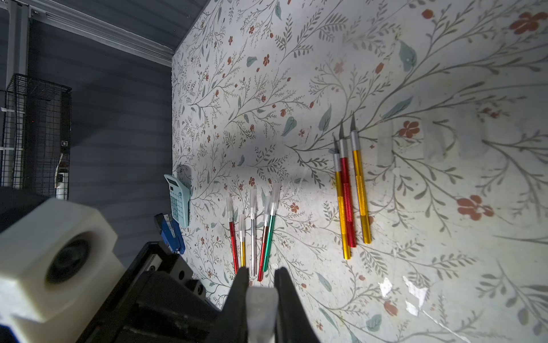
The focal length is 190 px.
1. Depth reading at the spot at pixel (x=187, y=195)? Reply in plain English.
Looking through the camera, the spot at pixel (x=187, y=195) is about 56.7 cm away.
2. How far off is the blue stapler at (x=170, y=234) from whoever took this picture? Reply in plain English.
From where the picture was taken, the blue stapler at (x=170, y=234) is about 62.0 cm away.
3. From this vantage point, how far off is the spot at pixel (x=233, y=160)? Reply in plain English.
The camera sees the spot at pixel (x=233, y=160) at a depth of 40.3 cm.
4. Which has the larger distance to the camera, the spot at pixel (x=316, y=181) or the spot at pixel (x=392, y=309)? Reply in plain English.
Seen from the camera, of the spot at pixel (x=316, y=181) and the spot at pixel (x=392, y=309) the further one is the spot at pixel (x=316, y=181).
5. Please report the distance between the lens and the spot at pixel (x=274, y=240). Reply in plain English.
Relative to the camera, the spot at pixel (x=274, y=240) sits at a depth of 31.1 cm.
6. Find the depth of the spot at pixel (x=233, y=226). Reply in plain English.
Relative to the camera, the spot at pixel (x=233, y=226) sits at a depth of 39.5 cm.
7. How far away from the viewer does the spot at pixel (x=400, y=304) sit? Reply in plain English.
As far as I can tell, the spot at pixel (x=400, y=304) is 18.4 cm from the camera.
8. Estimate the real-world distance between the blue stapler at (x=170, y=234) and the spot at pixel (x=392, y=309). Reply in plain English.
The vector from the blue stapler at (x=170, y=234) to the spot at pixel (x=392, y=309) has a length of 61.3 cm.
